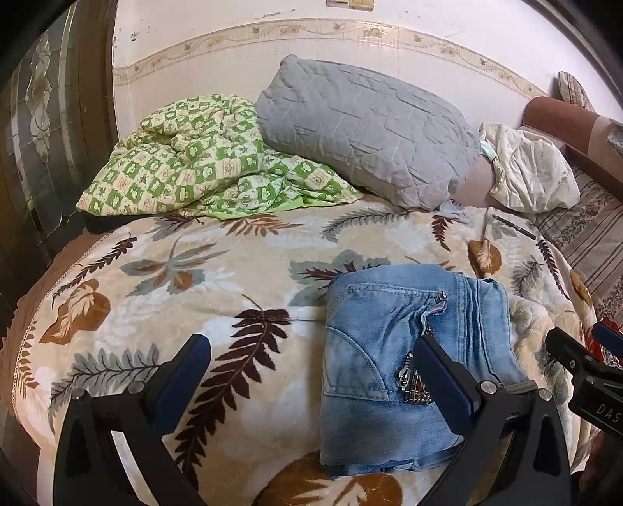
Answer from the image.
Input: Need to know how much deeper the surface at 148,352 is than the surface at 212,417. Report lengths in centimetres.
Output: 3.7 cm
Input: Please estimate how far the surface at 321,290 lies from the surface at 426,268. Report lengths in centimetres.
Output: 13.6 cm
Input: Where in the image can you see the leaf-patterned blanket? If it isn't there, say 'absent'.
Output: 187,272
